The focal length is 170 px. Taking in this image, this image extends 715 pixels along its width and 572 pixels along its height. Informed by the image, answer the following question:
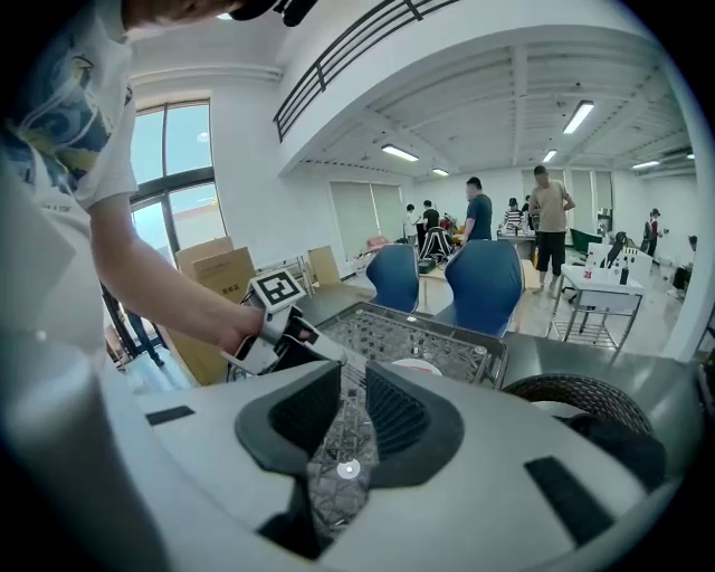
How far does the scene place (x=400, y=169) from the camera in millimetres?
4604

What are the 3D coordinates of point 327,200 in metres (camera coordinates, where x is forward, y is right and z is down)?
(3.723, -0.675, -1.943)

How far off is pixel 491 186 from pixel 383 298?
5.86m

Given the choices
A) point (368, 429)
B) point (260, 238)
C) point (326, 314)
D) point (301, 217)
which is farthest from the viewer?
point (301, 217)

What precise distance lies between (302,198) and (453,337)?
3.76 m

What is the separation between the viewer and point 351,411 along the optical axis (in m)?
0.31

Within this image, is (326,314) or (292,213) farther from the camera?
(292,213)

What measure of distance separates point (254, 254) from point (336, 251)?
1.90 m

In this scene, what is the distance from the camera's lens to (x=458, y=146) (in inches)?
115.60

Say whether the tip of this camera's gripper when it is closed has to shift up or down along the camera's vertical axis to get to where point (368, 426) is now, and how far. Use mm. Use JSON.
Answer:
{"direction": "down", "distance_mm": 229}

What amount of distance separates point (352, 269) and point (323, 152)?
2844 millimetres

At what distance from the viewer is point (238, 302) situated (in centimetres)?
149.2

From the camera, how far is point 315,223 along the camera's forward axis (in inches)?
142.14

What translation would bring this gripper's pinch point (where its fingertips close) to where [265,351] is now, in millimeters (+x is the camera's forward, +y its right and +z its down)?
(94, -115, 39)

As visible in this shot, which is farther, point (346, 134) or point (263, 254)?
point (263, 254)

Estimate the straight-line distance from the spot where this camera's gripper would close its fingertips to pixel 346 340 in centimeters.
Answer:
48.2

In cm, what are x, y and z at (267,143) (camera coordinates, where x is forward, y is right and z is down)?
(256.5, -177.6, -278.4)

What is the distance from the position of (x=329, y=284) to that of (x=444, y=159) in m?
4.58

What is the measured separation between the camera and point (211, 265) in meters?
1.28

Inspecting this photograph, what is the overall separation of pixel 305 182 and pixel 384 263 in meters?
3.20

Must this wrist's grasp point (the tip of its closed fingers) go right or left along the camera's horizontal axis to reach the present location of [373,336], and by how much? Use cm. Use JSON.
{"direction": "right", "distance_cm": 6.5}

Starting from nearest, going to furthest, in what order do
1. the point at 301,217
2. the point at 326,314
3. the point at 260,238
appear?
1. the point at 326,314
2. the point at 260,238
3. the point at 301,217

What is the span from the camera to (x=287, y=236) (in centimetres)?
323.3

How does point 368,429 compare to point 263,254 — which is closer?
point 368,429

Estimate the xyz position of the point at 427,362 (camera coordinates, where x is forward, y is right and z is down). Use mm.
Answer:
(396, 184, 208)

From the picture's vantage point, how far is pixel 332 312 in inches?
90.62

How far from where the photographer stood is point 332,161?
11.354 feet
